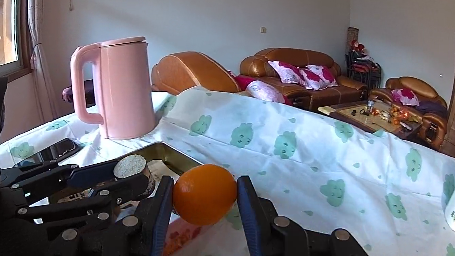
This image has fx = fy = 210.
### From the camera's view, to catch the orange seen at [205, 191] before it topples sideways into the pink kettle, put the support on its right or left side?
left

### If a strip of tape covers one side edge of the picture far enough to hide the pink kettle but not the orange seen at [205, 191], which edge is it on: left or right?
left

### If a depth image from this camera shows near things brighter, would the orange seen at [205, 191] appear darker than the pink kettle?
no

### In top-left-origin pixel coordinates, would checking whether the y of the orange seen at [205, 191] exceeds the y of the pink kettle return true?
yes

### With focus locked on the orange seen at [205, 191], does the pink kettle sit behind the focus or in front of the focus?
behind the focus

